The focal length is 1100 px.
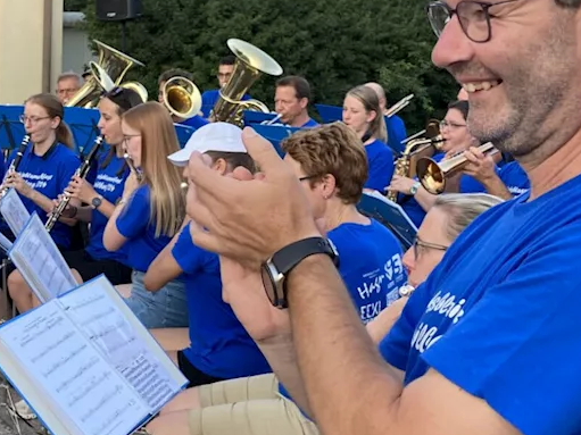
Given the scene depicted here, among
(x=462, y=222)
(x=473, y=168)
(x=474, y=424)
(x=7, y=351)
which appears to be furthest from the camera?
(x=473, y=168)

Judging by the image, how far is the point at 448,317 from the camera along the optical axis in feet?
4.71

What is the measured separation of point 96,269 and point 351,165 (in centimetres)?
268

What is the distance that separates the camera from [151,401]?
307 centimetres

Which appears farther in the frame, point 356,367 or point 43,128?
point 43,128

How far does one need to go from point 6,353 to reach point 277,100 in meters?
6.63

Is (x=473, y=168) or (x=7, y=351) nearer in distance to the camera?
(x=7, y=351)

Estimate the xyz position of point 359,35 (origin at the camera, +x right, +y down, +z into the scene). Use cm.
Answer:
(100, -267, 1641)

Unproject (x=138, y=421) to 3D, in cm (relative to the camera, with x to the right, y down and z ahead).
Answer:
(-41, 56, 298)

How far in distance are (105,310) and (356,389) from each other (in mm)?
1955

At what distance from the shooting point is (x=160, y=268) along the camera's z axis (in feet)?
14.0

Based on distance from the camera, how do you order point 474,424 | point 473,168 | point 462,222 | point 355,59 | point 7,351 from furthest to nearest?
1. point 355,59
2. point 473,168
3. point 462,222
4. point 7,351
5. point 474,424

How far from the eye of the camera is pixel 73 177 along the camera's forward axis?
262 inches

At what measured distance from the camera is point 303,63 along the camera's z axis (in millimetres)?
15923

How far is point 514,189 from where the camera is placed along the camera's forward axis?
6511 millimetres

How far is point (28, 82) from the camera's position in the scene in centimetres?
1507

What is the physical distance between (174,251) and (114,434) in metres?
1.31

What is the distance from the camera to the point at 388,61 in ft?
55.0

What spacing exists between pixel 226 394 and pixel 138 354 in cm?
75

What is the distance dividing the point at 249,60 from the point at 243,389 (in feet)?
19.5

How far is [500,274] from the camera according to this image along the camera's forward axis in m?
1.38

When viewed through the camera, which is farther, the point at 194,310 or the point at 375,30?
the point at 375,30

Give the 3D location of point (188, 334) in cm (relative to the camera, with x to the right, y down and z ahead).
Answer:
(-46, 52, 488)
